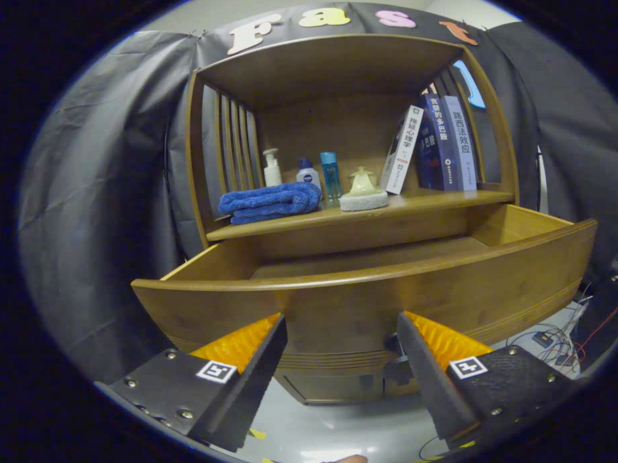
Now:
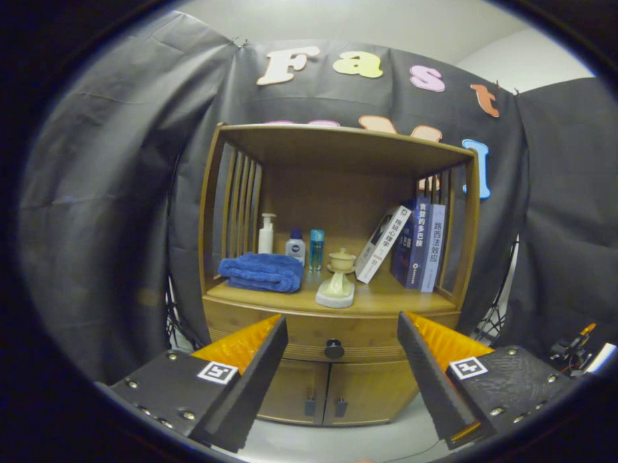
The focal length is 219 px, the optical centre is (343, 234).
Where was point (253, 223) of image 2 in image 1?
[255, 167]
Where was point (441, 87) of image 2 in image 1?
[412, 24]
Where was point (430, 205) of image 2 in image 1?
[440, 98]
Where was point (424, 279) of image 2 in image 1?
[463, 175]
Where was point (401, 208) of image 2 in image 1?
[411, 108]
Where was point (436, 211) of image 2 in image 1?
[450, 101]
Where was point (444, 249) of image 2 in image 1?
[473, 142]
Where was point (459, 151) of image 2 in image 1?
[451, 45]
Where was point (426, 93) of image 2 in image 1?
[399, 29]
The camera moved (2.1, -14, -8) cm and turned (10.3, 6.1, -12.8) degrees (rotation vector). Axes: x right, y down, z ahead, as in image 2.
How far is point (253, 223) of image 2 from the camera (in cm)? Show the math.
Match in image 1: (255, 167)
Lens distortion: too large to triangulate
Depth by eye ≈ 65.4 cm
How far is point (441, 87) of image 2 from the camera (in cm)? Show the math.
Match in image 1: (412, 24)
Lens distortion: too large to triangulate
Depth by eye ≈ 79.6 cm
